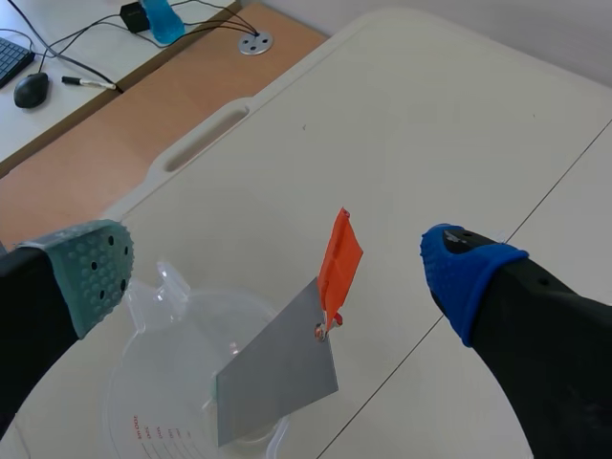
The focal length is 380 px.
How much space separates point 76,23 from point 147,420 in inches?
41.08

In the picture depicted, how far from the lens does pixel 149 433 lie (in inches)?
7.57

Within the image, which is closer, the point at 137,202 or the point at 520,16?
the point at 137,202

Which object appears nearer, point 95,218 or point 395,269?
point 395,269

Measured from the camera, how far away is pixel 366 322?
0.865ft

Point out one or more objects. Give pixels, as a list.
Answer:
- orange handle (339,256)

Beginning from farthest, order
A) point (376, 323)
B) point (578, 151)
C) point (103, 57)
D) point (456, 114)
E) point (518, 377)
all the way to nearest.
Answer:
point (103, 57)
point (456, 114)
point (578, 151)
point (376, 323)
point (518, 377)

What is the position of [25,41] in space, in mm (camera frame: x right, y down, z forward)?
(-690, -449, 890)

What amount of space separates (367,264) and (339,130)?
13.6 cm

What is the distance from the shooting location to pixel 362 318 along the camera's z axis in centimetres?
26.5

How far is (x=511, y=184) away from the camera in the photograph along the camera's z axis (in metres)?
0.298

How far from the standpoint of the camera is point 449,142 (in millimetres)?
326

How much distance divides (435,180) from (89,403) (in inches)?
12.31

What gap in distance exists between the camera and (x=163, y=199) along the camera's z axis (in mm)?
338

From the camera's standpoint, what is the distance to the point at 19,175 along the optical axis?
27.41 inches

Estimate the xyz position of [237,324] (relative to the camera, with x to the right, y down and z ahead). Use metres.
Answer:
(-0.055, 0.072, 0.277)

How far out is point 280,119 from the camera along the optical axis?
1.201 ft

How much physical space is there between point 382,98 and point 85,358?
0.339m
